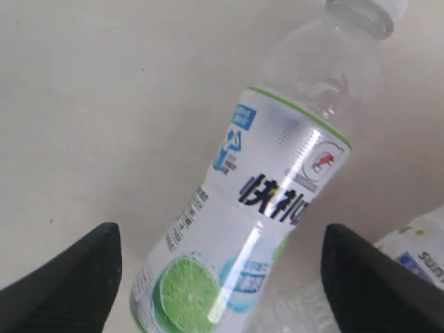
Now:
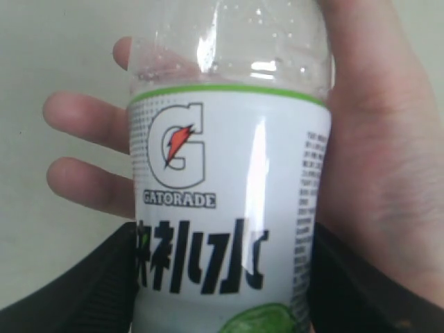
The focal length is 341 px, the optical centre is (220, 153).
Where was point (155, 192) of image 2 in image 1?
moved
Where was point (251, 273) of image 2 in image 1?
moved
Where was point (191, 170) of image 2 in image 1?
moved
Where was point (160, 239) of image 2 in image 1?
moved
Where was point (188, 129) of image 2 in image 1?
moved
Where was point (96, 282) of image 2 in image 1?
on the gripper
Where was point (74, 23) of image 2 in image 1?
out of view
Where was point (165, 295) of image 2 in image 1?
moved
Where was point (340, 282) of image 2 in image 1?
on the gripper
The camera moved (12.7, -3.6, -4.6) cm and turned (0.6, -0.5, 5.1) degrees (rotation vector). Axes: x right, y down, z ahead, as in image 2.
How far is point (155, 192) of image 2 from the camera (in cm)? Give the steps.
Same point in image 1: it moved, so can't triangulate
Depth by eye ≈ 9.1 cm
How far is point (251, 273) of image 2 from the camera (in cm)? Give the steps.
Same point in image 1: it moved, so can't triangulate
Depth by eye ≈ 8.6 cm
